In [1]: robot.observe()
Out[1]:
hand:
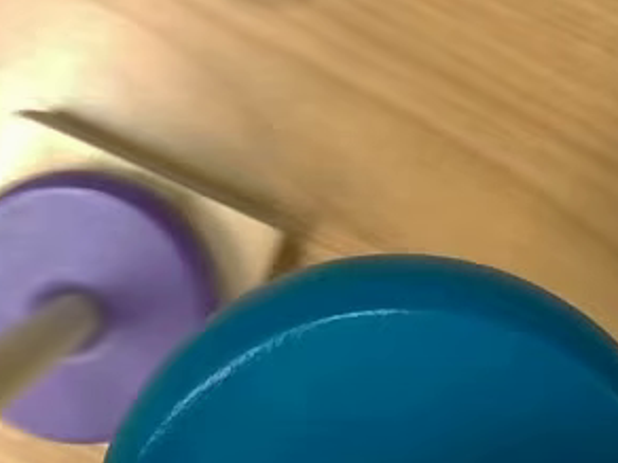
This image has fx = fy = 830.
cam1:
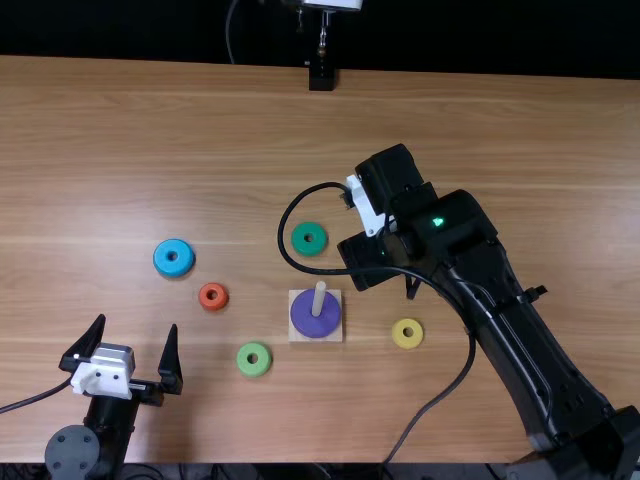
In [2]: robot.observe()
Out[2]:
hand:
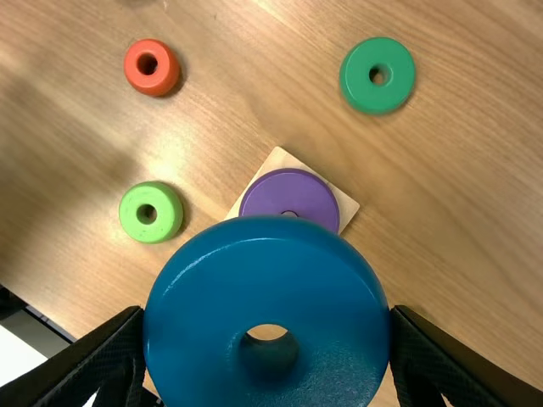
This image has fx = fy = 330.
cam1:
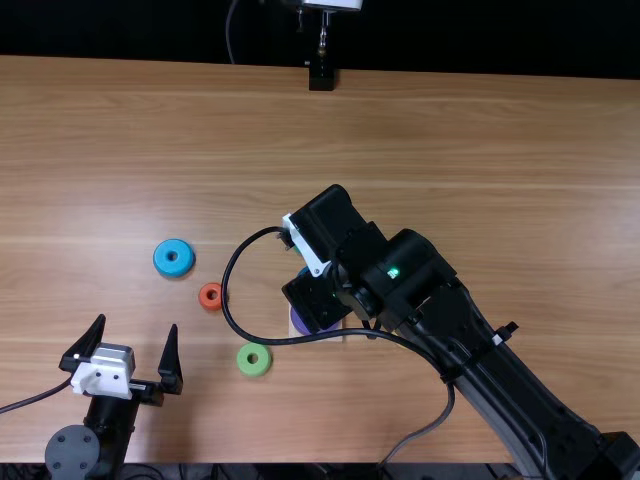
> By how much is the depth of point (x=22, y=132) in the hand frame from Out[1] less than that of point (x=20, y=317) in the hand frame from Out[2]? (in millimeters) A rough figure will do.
86 mm
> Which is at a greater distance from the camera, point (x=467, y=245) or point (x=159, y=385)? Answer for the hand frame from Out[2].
point (x=467, y=245)
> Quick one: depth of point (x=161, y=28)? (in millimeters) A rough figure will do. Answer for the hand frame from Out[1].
~254 mm
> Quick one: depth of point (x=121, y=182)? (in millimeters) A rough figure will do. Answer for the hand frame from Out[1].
~229 mm
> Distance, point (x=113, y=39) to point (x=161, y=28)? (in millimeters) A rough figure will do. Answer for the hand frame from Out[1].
~15 mm
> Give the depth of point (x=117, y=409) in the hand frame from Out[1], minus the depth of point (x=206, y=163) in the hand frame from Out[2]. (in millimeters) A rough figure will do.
-48 mm
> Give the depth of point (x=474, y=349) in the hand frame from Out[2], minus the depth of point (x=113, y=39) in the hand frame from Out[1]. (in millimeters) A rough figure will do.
40 mm
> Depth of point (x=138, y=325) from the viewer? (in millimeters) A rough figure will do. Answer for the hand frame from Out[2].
~82 mm
